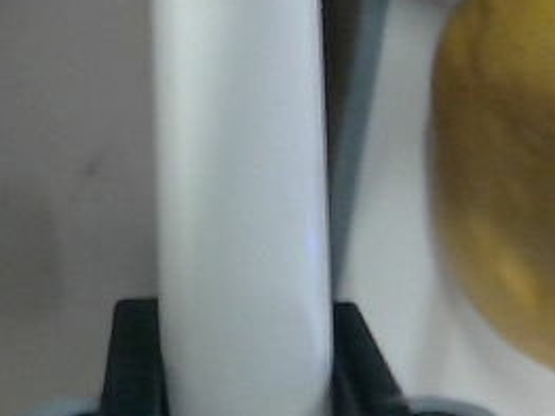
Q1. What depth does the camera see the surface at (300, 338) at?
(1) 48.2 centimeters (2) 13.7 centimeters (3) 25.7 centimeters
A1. 2

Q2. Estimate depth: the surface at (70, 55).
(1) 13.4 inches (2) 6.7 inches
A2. 2

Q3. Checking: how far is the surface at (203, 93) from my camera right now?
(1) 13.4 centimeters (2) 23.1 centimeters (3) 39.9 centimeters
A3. 1

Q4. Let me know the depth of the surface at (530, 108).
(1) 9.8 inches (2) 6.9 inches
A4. 2

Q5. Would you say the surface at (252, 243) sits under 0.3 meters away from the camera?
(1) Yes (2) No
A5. 1

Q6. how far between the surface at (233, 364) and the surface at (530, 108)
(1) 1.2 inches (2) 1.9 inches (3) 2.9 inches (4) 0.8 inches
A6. 3

